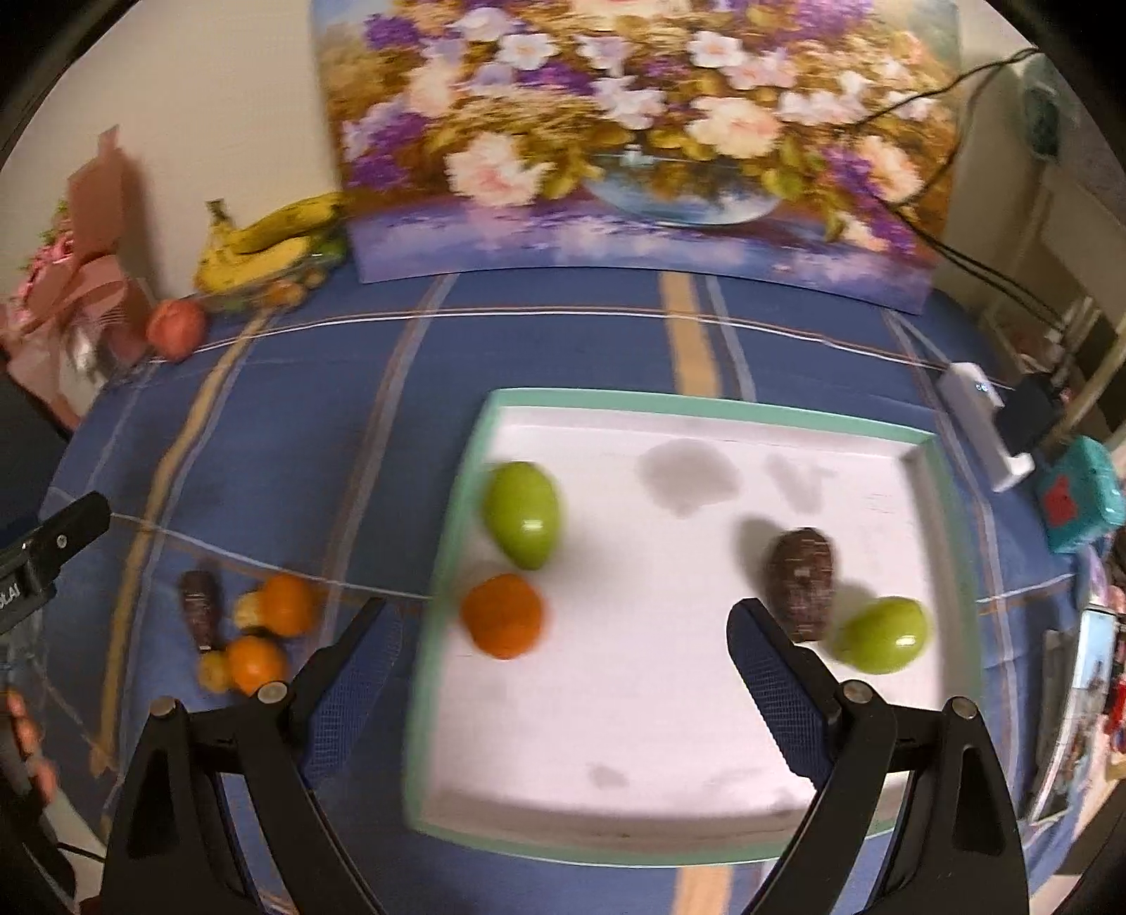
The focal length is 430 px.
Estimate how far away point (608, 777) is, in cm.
16.3
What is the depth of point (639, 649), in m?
0.19
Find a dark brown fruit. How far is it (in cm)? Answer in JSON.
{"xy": [799, 564], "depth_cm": 17.7}
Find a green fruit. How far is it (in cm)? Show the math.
Position in the image: (521, 503)
Edges: (482, 515), (559, 515)
Span in pixels = 559 − 482 = 77 px
Physical span ≈ 3.7 cm
Depth = focal length × physical span ÷ span in pixels = 430 × 3.7 ÷ 77 = 20.7 cm
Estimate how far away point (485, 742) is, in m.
0.17
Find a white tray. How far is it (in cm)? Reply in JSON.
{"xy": [623, 741], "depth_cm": 17.1}
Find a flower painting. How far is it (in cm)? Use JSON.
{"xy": [775, 141], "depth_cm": 23.7}
